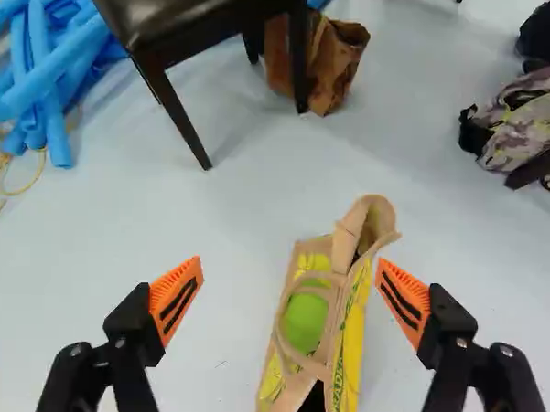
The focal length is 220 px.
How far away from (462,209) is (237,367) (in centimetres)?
85.6

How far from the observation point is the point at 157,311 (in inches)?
4.82

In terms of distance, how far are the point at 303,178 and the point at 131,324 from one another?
0.704m

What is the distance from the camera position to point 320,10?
1182 mm

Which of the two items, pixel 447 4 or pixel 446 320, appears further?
pixel 447 4

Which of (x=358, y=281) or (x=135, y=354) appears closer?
(x=135, y=354)

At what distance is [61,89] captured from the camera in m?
0.846

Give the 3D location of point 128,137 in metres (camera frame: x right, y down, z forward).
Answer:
(-0.555, -0.260, 0.876)

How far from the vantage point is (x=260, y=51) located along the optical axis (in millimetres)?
992

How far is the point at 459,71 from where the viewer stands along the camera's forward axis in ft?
3.174

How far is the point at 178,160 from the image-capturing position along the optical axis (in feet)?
2.712

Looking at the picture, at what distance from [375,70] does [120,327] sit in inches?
47.84

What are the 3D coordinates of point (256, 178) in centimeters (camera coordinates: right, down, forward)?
(-6.3, -9.6, 78.3)

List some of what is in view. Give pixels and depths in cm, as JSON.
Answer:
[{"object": "floor", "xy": [217, 199], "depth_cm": 75.6}, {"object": "yellow bag", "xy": [355, 332], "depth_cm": 45.9}]

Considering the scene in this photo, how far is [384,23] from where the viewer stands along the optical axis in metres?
1.116

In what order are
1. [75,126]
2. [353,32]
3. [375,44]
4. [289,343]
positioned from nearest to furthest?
[289,343] < [353,32] < [75,126] < [375,44]

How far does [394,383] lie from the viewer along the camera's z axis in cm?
52.2

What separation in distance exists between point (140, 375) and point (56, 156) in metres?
1.017
